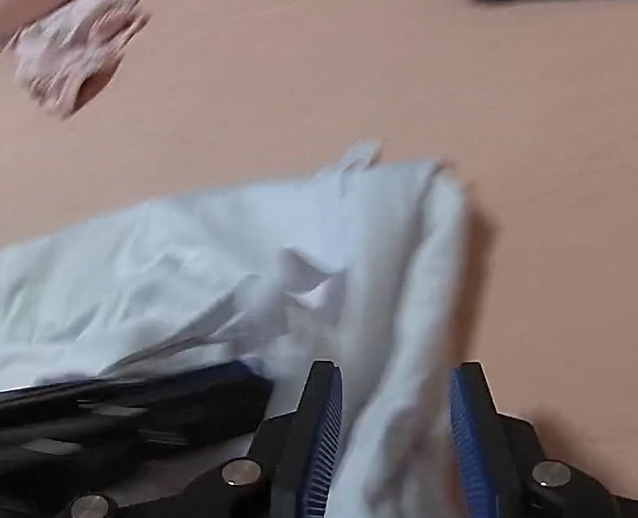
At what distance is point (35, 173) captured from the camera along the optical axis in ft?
1.61

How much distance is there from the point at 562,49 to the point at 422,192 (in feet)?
0.41

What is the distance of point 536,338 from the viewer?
163 mm

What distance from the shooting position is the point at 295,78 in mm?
320

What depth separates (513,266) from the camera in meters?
0.18

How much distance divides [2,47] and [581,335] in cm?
159.8

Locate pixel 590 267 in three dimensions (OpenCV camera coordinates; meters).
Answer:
(0.097, 0.003, 0.165)

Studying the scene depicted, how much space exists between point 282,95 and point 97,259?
15.7cm

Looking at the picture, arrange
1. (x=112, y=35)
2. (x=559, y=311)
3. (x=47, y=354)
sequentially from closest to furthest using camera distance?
(x=559, y=311) → (x=47, y=354) → (x=112, y=35)

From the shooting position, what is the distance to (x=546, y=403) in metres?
0.15

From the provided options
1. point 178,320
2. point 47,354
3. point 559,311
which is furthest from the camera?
point 47,354

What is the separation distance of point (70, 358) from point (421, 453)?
0.20m

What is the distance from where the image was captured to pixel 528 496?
7.2 centimetres

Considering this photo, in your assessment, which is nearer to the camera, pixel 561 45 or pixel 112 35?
pixel 561 45

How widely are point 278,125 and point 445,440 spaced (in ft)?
0.71

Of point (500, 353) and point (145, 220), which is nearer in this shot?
point (500, 353)

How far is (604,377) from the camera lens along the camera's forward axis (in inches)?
5.69

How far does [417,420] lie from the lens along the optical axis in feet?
0.48

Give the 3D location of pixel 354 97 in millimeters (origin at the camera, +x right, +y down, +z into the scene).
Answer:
(19, -92, 280)

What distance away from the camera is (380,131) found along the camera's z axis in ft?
0.84

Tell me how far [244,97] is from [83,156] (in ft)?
0.65

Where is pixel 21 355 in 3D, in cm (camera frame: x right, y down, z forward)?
(-18.7, 5.9, 27.5)

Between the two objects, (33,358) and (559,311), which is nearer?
(559,311)
